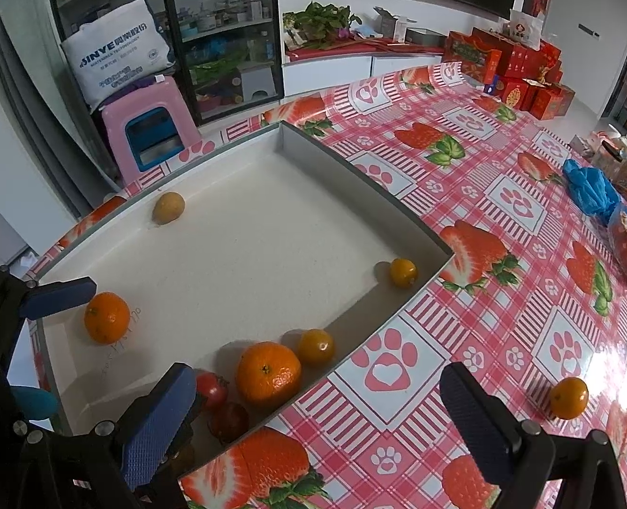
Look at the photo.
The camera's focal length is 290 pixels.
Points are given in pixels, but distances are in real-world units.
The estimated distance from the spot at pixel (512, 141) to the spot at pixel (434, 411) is 418 mm.
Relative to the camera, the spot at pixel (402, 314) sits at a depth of 200 mm.
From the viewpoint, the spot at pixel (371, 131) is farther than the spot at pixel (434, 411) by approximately 174 mm.
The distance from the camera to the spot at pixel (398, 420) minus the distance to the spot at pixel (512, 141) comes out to -198 mm.
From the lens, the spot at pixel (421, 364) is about 179 mm away.
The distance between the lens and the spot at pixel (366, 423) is 158 mm.
